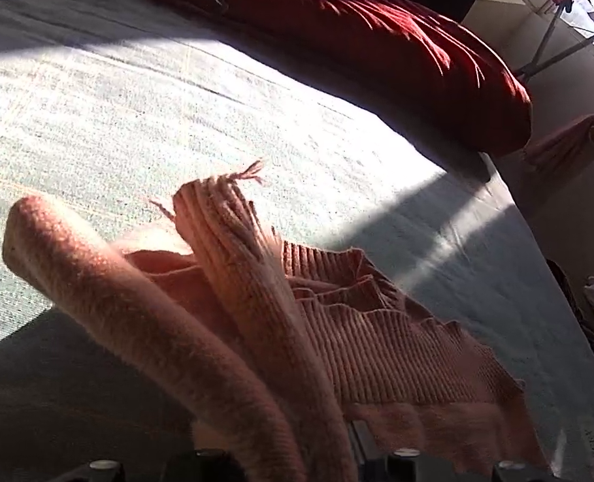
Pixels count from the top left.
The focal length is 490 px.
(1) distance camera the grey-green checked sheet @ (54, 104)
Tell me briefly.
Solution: Depth: 38.0 cm.
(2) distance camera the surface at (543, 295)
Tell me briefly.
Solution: Depth: 73.0 cm.
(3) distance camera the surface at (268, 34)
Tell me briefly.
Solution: Depth: 76.9 cm.
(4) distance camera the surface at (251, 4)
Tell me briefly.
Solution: Depth: 73.4 cm.
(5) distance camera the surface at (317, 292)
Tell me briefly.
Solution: Depth: 37.5 cm.
